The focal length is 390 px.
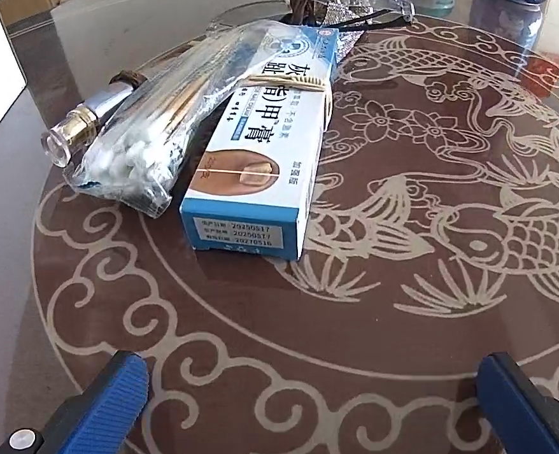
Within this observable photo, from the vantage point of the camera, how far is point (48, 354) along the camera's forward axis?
0.391ft

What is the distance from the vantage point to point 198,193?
129 mm

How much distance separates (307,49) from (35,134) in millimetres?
171

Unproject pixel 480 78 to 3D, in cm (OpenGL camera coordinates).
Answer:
(12.5, 9.6, -21.2)

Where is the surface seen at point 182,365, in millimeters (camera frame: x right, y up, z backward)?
(-31, -43, -116)

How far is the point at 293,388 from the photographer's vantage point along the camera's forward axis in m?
0.110

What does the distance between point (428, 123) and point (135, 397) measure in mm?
174

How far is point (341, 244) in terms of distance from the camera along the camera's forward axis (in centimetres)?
14.1

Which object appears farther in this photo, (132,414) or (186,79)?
(186,79)

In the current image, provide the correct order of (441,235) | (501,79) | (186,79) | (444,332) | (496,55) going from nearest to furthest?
(444,332), (441,235), (186,79), (501,79), (496,55)

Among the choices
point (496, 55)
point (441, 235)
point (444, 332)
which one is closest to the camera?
point (444, 332)

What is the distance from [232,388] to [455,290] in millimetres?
81

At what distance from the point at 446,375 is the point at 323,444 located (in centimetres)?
4.4

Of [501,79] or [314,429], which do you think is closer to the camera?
[314,429]

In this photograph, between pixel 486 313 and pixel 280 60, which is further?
pixel 280 60

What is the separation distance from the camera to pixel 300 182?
129 mm

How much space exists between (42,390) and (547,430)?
15.1cm

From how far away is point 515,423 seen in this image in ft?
0.247

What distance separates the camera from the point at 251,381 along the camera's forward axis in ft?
0.367

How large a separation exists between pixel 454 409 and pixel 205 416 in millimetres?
75

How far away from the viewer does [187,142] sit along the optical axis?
5.71 inches

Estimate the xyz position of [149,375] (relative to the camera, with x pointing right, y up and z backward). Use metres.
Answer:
(-0.042, -0.047, -0.114)

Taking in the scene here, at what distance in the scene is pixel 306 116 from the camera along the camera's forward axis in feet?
0.496
